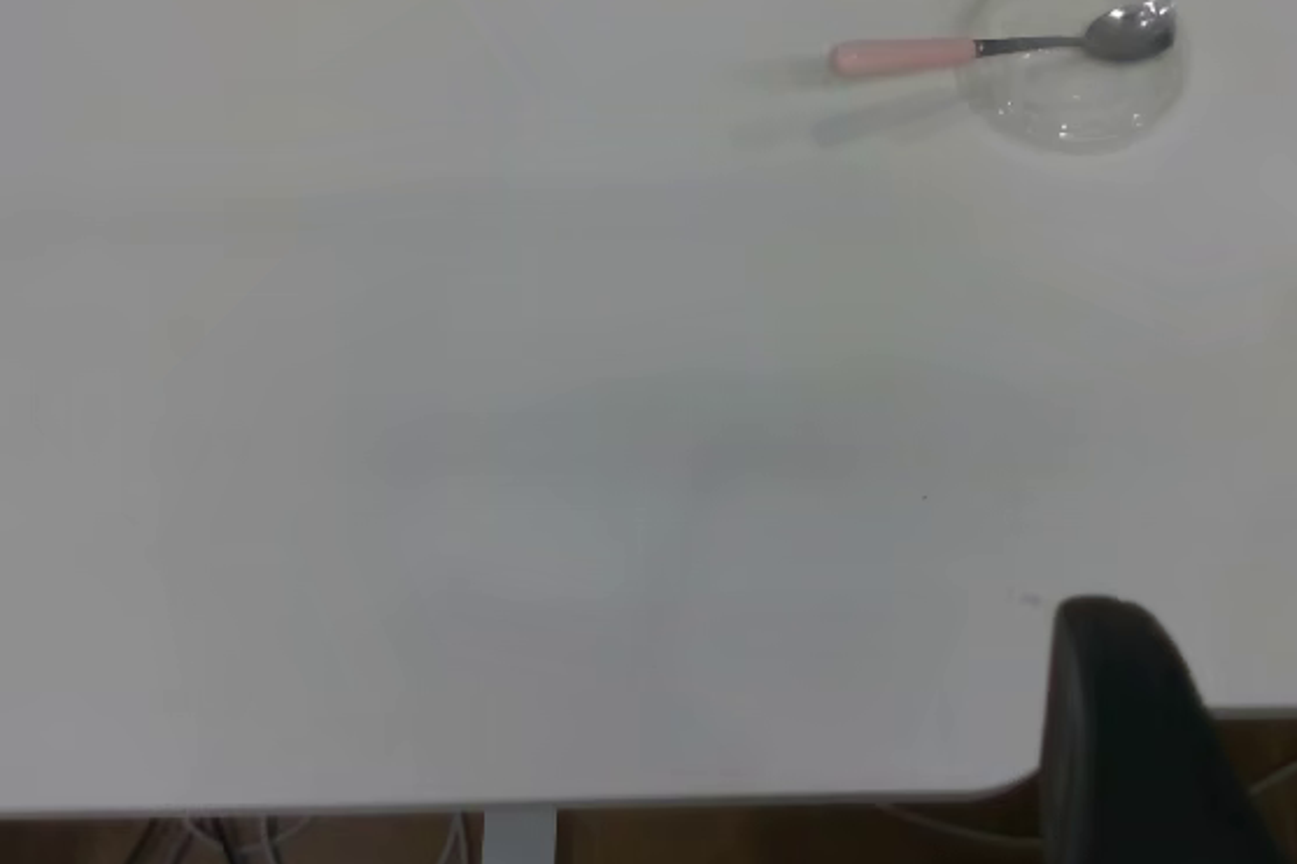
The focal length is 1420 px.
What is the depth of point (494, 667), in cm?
46.4
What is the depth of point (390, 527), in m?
0.484
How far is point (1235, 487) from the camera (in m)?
0.488
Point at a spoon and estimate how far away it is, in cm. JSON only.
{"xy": [1135, 31], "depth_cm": 56.3}
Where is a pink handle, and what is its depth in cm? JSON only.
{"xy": [897, 54], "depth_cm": 56.1}
